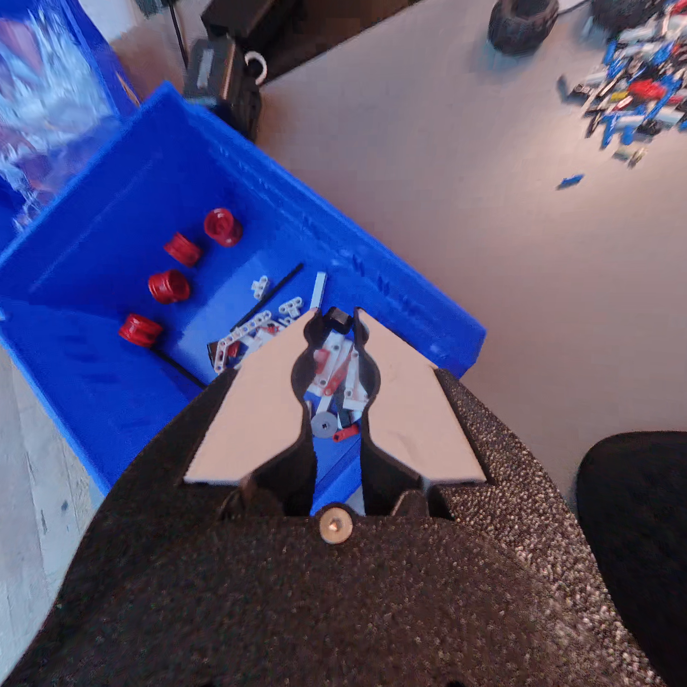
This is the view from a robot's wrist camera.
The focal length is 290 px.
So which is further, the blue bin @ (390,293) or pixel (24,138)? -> Pixel (24,138).
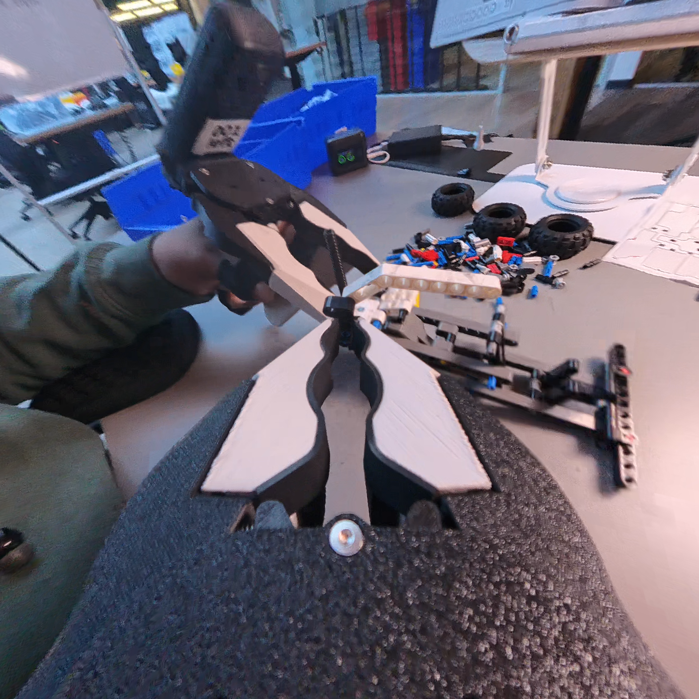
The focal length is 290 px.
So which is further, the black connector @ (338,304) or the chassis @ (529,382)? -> The chassis.
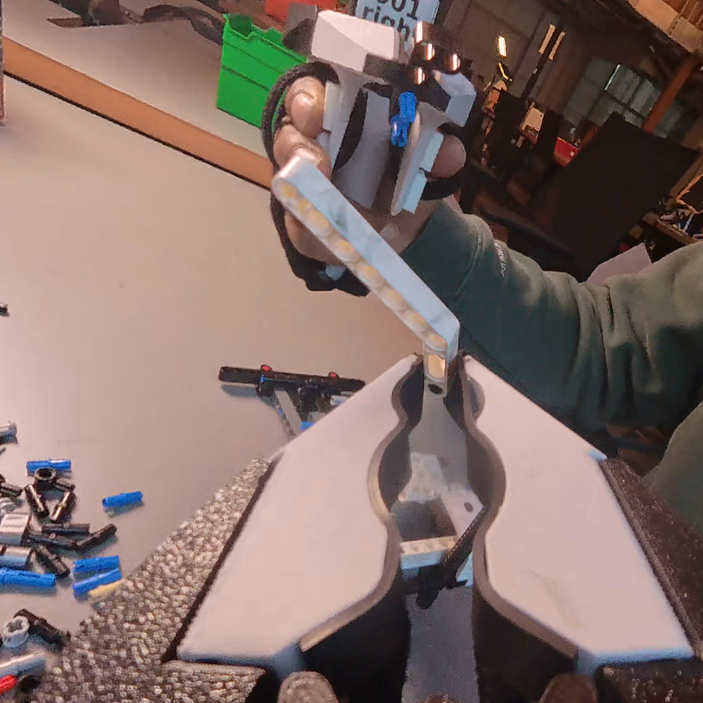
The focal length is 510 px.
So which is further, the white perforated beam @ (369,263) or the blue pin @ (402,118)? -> The blue pin.
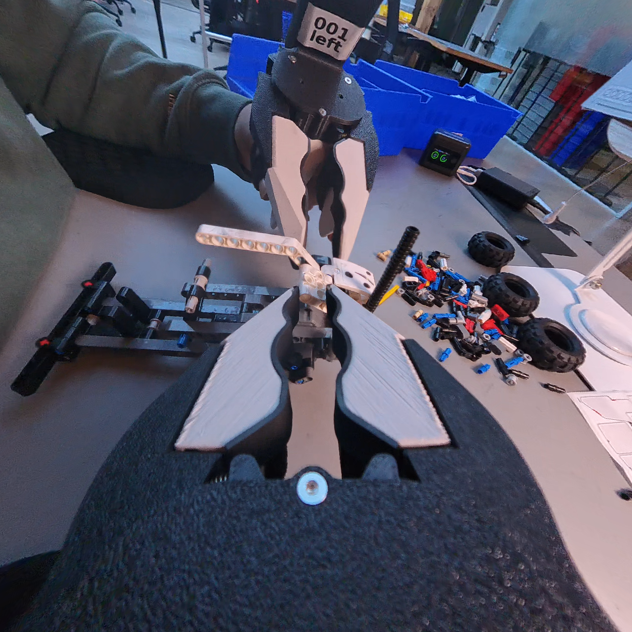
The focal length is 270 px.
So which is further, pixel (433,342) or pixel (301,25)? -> Pixel (433,342).
